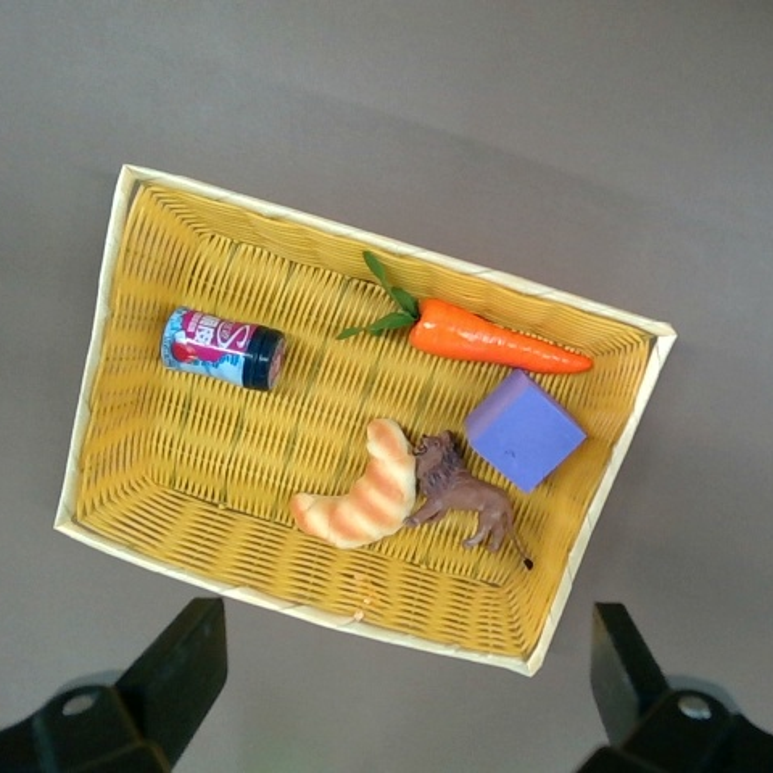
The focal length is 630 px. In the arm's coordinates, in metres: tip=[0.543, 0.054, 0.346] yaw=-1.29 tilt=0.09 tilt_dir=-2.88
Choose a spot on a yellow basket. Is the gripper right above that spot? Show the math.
Yellow basket: at (115, 405)
Where the gripper would land: (439, 377)
Error right in the image ≈ -0.244 m
Error up in the image ≈ -0.012 m
Image right, in the arm's axes = (cos(yaw), sin(yaw)) = (cos(-1.29), sin(-1.29)) = (0.277, -0.961)
Image up, in the arm's axes = (-sin(yaw), cos(yaw)) = (0.961, 0.277)
Move = error right × image right + error up × image up = -0.244 × (0.277, -0.961) + (-0.012) × (0.961, 0.277) = (-0.079, 0.231) m
Goal = tip + move = (0.543, 0.054) + (-0.079, 0.231) = (0.464, 0.285) m
Length of the move = √((-0.079)² + 0.231²) = 0.244 m
Lined up (within 0.02 m)? 0.244 ≥ 0.02, so no
